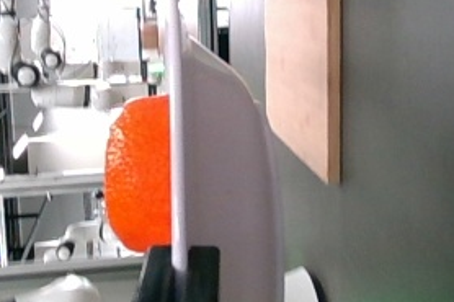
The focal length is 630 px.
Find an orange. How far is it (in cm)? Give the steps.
Location: (136, 185)
Edges: (136, 99), (138, 250)
Apparent size = √((138 - 136)² + (250 - 99)²) = 151 px
Real size ≈ 5.6 cm
Depth = focal length · real size / apparent size = 630 · 5.6 / 151 = 23.4 cm
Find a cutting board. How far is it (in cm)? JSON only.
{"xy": [302, 10], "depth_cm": 82.3}
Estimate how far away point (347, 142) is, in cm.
72.2
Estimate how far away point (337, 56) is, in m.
0.733
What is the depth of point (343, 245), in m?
0.744
